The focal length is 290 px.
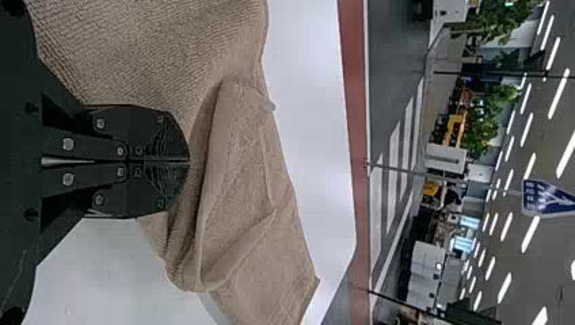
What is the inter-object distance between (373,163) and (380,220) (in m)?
1.390

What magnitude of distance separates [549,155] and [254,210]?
8.005 meters

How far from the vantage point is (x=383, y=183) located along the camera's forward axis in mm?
4611

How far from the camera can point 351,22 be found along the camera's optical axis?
258.5 cm

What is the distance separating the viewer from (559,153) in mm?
5671

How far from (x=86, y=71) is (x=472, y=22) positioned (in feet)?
28.840

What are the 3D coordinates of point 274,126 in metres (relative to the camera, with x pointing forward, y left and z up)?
(0.333, 0.015, 0.039)

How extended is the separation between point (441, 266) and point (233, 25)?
8295 millimetres

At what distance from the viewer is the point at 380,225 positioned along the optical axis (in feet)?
16.351

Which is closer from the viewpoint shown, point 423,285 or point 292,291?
point 292,291

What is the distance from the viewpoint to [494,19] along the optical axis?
6.858m

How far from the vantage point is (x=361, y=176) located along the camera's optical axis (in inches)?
144.30

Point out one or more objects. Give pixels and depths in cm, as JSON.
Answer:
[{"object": "towel", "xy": [251, 163], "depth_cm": 30.4}]

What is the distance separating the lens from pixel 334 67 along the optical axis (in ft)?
1.498

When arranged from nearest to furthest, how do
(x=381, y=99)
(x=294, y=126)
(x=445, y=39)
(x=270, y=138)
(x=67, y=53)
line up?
1. (x=67, y=53)
2. (x=270, y=138)
3. (x=294, y=126)
4. (x=381, y=99)
5. (x=445, y=39)

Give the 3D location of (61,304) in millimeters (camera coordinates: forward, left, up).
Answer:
(195, 151, -96)

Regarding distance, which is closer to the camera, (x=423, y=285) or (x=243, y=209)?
(x=243, y=209)

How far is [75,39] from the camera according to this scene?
0.156m
